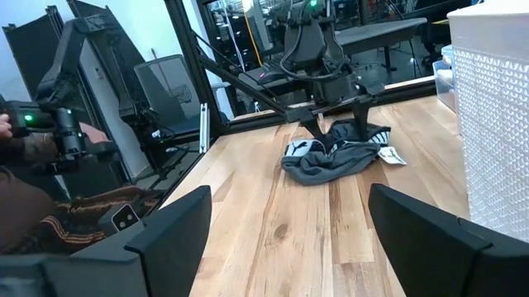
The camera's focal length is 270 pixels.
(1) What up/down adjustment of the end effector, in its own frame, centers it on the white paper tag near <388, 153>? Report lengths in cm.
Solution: 11.2 cm down
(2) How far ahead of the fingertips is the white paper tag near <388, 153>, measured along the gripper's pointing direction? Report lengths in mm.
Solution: 332 mm
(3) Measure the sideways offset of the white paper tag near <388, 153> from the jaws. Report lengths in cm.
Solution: 19.6 cm right
